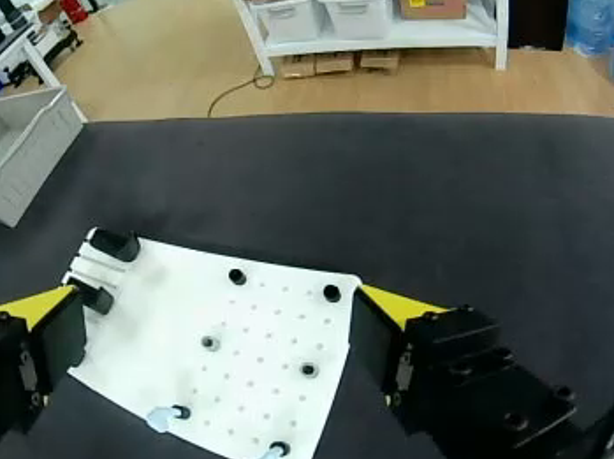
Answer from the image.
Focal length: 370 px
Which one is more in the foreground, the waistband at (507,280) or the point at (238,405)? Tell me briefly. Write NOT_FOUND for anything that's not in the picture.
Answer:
NOT_FOUND
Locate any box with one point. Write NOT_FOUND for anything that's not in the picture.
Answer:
(23,148)
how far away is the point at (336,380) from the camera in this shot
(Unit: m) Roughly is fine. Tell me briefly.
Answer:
The point at (336,380) sits 0.25m from the camera.
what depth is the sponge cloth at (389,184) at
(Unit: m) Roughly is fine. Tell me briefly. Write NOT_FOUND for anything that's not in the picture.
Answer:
NOT_FOUND
